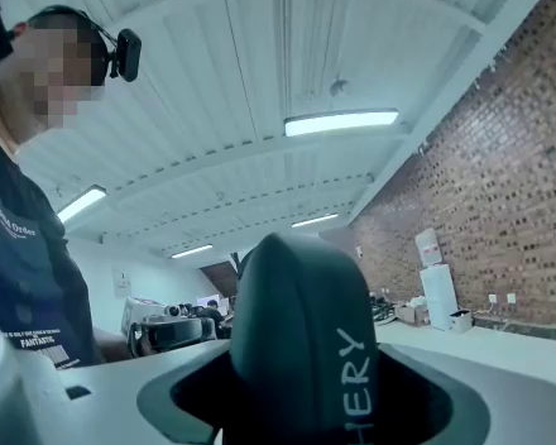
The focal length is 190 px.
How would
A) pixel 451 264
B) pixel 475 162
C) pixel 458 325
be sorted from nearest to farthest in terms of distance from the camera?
pixel 475 162 → pixel 458 325 → pixel 451 264

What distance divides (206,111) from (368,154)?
101.21 inches

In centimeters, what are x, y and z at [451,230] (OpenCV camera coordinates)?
(210.9, 3.1, 177.5)

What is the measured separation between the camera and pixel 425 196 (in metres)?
2.191

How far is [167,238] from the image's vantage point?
4.621 m

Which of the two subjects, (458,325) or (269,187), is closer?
(458,325)

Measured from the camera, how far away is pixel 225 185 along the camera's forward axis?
3180 millimetres

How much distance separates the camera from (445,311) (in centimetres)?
163.6

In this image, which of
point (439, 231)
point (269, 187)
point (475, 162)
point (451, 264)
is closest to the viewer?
point (475, 162)

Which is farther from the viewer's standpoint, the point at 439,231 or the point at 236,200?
the point at 236,200

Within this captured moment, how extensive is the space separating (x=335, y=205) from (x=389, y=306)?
3018 millimetres

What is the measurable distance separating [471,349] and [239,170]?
363.6 centimetres

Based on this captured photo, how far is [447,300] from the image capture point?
5.495 ft

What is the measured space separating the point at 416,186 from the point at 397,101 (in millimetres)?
1199

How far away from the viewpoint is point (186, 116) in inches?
71.06

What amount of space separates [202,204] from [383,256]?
3.864m

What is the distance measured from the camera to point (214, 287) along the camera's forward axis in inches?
307.79

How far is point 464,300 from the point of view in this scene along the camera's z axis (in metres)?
1.579

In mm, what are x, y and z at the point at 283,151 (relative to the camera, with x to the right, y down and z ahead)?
(59, -892, 2359)

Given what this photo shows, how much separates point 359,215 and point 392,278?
1.892 metres

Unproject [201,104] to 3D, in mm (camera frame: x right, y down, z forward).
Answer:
(-756, -1152, 1721)

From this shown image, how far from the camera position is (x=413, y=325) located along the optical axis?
2105 millimetres
